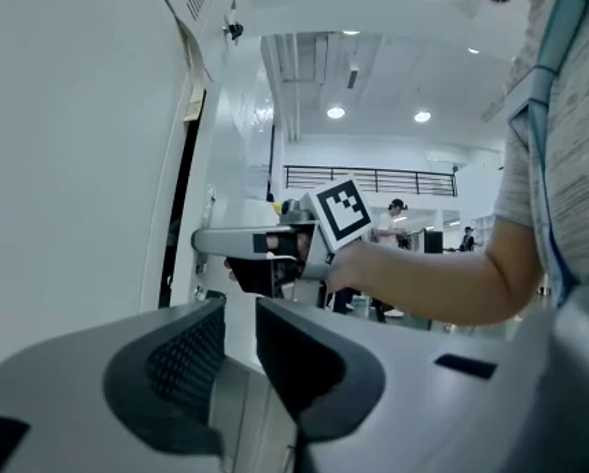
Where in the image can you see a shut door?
(6, 125)

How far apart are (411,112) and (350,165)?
84.12 inches

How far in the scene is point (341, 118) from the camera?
16.799 ft

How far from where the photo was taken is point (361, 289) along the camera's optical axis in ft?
0.831

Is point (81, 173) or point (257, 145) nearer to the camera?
point (81, 173)

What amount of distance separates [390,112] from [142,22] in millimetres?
6102

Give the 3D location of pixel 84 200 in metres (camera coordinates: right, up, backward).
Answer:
(-0.129, 0.018, -0.086)

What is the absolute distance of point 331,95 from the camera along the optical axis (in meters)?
4.349

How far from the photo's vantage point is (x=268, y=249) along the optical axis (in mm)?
209

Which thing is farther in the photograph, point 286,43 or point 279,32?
point 286,43

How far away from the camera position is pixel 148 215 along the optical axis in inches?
6.17

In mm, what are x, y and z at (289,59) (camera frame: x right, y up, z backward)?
(85, 3405, -3215)

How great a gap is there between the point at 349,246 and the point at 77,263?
0.785ft

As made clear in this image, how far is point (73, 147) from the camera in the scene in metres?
0.069

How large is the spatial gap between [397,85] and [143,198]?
564.8 centimetres

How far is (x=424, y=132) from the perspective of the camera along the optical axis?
17.503ft

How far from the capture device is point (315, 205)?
205mm

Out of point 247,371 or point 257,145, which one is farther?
point 257,145
